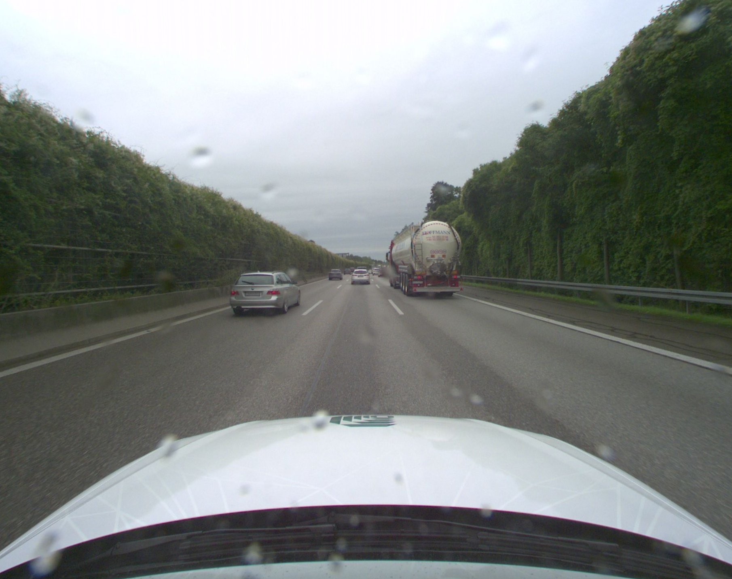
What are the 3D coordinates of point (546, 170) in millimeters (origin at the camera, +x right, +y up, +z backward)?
(9032, 5921, -19621)

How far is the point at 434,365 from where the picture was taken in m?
6.15

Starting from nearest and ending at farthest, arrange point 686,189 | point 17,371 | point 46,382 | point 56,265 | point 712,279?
point 46,382, point 17,371, point 56,265, point 686,189, point 712,279

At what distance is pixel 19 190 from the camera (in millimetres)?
7173

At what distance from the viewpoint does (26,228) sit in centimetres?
780

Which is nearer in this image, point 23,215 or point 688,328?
point 23,215

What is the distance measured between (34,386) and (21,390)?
0.17m

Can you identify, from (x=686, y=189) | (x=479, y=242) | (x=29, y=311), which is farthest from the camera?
(x=479, y=242)

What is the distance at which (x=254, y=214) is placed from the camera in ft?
80.5

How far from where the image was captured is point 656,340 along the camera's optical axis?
810 centimetres

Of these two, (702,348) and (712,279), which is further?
(712,279)

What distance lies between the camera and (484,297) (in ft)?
64.2

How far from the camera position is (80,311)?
27.4 ft

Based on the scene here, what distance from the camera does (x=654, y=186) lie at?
1388 centimetres

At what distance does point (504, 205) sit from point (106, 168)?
78.4 feet

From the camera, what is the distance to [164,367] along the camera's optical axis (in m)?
6.28

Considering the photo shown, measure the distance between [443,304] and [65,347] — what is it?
1249cm

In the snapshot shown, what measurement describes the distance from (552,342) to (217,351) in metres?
6.56

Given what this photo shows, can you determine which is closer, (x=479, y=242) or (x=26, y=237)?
(x=26, y=237)

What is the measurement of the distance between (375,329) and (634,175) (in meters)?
11.5

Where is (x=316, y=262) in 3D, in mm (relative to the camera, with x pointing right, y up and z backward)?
(-7134, 3851, -55570)

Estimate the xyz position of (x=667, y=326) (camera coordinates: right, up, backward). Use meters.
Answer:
(7.23, -0.87, -9.68)

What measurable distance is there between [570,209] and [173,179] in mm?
17750
